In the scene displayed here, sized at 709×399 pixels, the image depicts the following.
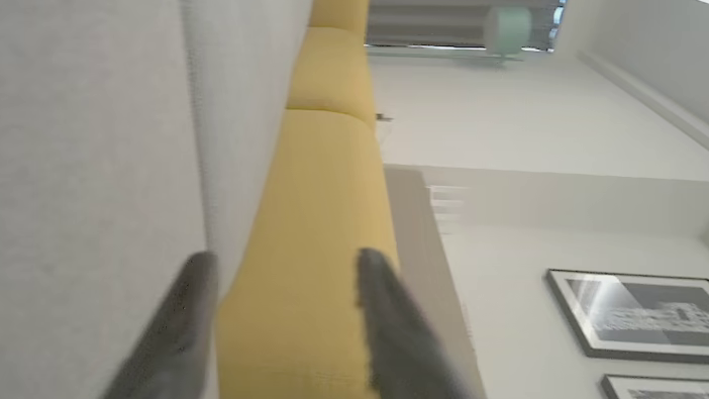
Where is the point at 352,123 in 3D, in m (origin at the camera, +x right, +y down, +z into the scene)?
(-0.010, -0.250, 1.663)

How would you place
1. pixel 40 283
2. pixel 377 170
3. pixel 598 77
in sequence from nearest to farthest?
pixel 40 283 → pixel 377 170 → pixel 598 77

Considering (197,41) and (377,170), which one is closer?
(197,41)

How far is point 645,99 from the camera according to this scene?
3.134 meters

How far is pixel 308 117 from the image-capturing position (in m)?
1.657

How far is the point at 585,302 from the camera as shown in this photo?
1.882 meters

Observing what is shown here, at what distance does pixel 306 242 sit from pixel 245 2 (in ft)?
1.674

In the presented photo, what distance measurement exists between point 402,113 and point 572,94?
118.4cm

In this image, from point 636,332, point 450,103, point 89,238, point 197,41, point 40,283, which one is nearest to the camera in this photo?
point 40,283

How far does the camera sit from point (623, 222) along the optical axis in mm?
2346

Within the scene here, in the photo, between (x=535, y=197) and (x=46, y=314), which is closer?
(x=46, y=314)

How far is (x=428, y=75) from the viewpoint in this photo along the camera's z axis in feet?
10.827

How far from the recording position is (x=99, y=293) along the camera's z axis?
21.7 cm

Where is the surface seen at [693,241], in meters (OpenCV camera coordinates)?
(1.495, 0.193, 2.378)

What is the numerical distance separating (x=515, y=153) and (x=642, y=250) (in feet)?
2.204

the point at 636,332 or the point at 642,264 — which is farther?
the point at 642,264

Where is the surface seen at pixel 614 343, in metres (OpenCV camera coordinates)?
(0.845, 0.476, 1.712)

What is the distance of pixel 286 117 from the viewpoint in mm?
1628

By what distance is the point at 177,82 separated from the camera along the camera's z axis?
1.079 ft

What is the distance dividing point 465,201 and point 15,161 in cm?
216.3

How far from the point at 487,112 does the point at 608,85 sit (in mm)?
1125

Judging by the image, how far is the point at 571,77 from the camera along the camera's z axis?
351.4 cm

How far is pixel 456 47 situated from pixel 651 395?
2.959 m
